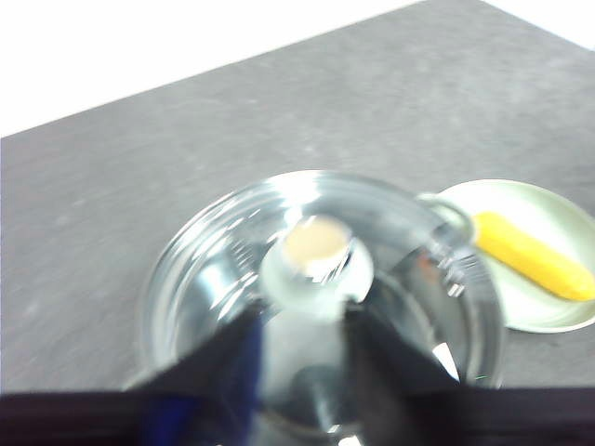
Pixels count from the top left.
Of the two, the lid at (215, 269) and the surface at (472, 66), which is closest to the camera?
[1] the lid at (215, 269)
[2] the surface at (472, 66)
[1] the lid at (215, 269)
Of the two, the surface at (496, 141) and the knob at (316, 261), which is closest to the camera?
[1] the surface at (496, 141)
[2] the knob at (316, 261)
[2] the knob at (316, 261)
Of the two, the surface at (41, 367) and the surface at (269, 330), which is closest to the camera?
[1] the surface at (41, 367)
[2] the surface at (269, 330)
[2] the surface at (269, 330)
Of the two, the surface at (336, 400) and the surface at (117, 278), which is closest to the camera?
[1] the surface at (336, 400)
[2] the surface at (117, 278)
[1] the surface at (336, 400)
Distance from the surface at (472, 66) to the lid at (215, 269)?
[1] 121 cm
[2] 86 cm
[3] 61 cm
[3] 61 cm
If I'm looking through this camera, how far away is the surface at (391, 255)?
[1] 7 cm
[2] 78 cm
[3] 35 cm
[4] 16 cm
[3] 35 cm
